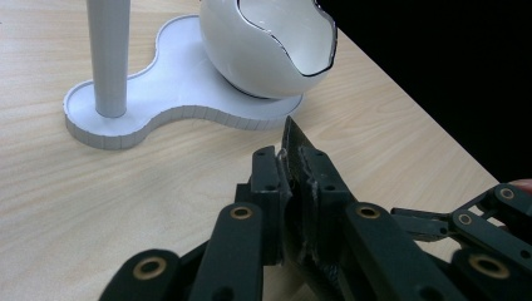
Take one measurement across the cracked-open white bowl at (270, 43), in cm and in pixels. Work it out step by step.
Real size ≈ 12.7 cm
Opposite edges: (206, 49), (335, 49)
Size in pixels = 335 - 206 = 129 px
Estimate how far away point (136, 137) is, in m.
0.199
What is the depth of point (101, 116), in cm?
19.1
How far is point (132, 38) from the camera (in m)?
0.273
